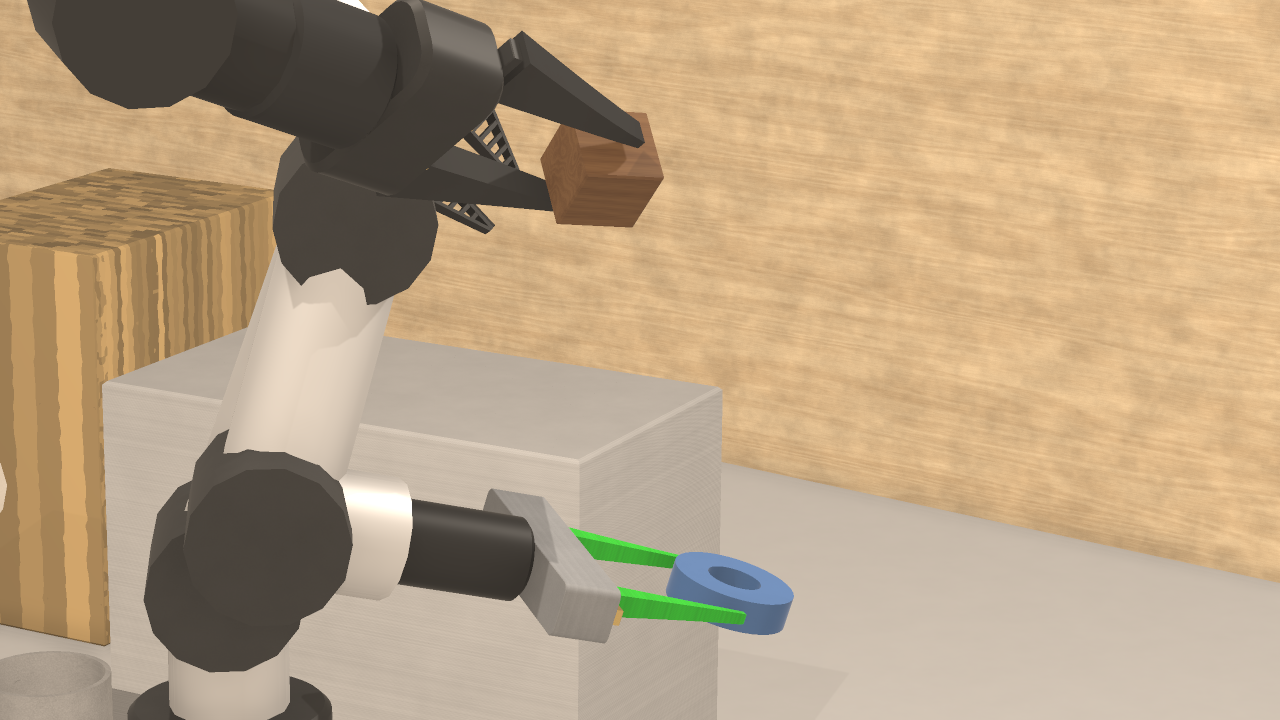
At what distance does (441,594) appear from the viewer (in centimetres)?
349.0

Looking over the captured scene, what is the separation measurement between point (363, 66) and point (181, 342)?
299.9 cm

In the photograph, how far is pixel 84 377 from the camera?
170.81 inches

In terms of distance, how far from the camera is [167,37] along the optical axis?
4.761ft

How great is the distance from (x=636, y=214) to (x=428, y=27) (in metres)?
0.185

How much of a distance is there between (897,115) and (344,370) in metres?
3.222

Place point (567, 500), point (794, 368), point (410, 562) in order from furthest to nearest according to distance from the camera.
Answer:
point (794, 368) → point (567, 500) → point (410, 562)

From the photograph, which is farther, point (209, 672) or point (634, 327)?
point (634, 327)

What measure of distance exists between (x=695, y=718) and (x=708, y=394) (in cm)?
36.9

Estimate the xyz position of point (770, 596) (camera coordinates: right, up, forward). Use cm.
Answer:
(7.5, -13.5, 190.5)

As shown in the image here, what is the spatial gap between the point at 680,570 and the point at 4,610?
2749 millimetres

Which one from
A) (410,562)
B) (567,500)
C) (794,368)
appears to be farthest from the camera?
(794,368)

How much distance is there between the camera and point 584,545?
1.918 meters

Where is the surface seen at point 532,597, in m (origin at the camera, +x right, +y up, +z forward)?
(-0.059, -0.131, 1.840)

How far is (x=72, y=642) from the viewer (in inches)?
175.05

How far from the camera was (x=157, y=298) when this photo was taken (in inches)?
174.32

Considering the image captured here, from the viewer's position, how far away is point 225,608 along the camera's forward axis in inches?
69.50

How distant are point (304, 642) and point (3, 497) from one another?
5.598ft

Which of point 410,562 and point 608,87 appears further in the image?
point 608,87

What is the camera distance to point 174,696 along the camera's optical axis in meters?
1.886

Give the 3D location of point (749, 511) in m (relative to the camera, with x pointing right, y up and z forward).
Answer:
(0.165, -0.229, 5.030)

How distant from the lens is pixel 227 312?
4578 mm

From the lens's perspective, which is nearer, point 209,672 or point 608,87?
point 209,672
